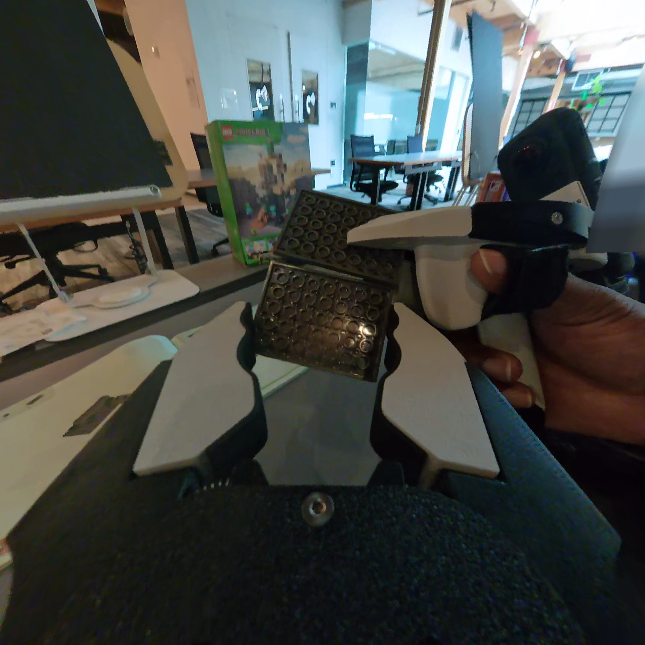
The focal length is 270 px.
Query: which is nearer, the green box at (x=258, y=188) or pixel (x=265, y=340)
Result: pixel (x=265, y=340)
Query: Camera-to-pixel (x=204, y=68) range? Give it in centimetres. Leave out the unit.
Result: 379.7
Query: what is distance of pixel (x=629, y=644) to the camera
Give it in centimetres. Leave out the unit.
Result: 15.1
